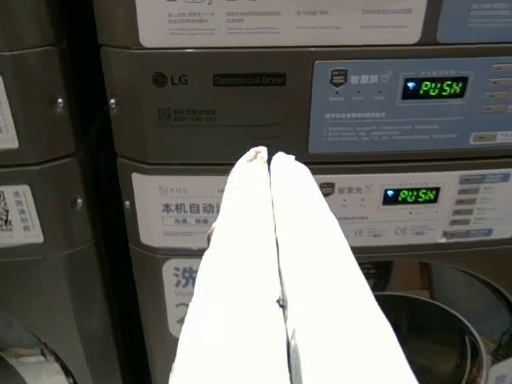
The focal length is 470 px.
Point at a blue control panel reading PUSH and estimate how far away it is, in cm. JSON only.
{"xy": [401, 104], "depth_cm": 50.7}
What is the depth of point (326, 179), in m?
0.555
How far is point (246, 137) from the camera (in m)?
0.527
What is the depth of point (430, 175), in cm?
55.5
